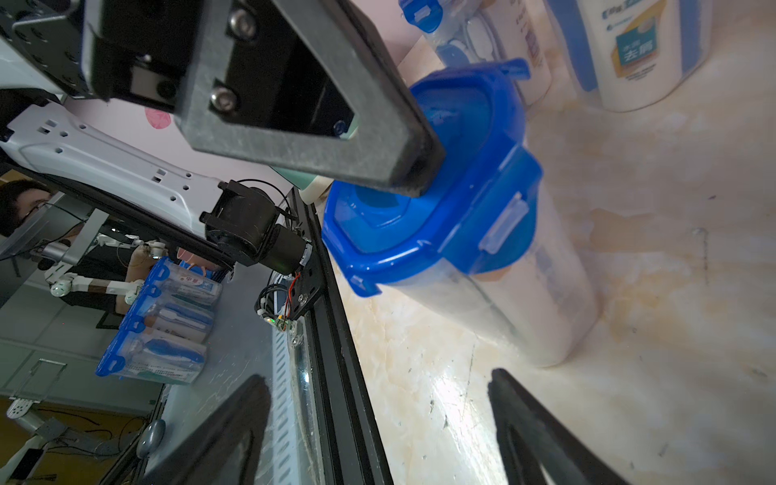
In the tool frame, what's the up/down move from the current aim to the blue lid near x=416, y=17? Give it in millimetres. up: 134 millimeters
Approach-axis distance from fingertips to the blue lid near x=416, y=17, please. Give it in millimetres. 201 millimeters
For alignment with the blue lid near x=416, y=17, would you move the gripper left or right? right
